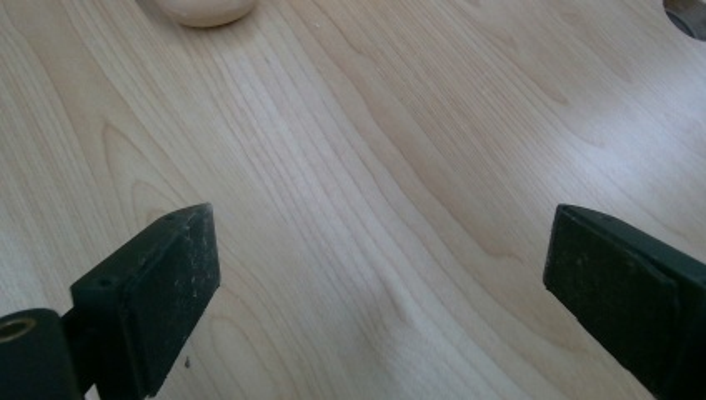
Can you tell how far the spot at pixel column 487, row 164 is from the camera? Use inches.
7.4 inches.
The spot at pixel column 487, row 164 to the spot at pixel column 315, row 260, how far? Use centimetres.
10.2 centimetres.
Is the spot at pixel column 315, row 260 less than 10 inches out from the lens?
Yep.
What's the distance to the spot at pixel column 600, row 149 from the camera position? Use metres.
0.205 metres.
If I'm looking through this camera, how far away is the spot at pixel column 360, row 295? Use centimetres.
15.3 centimetres.
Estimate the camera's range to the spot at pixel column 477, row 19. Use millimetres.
225 millimetres.
